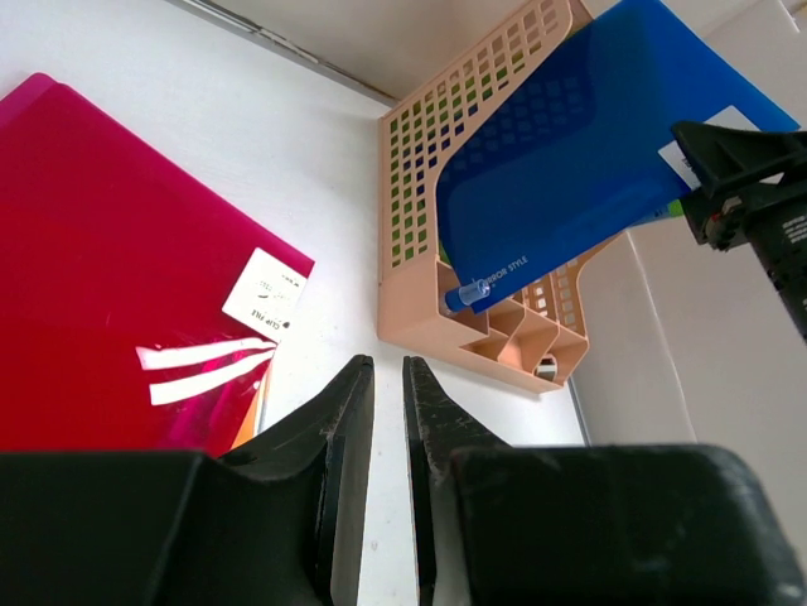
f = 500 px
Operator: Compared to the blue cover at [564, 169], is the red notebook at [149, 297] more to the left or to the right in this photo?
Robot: left
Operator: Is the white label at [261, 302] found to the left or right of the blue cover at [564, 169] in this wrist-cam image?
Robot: left
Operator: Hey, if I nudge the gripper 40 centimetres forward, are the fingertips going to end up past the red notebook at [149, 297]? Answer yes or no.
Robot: yes
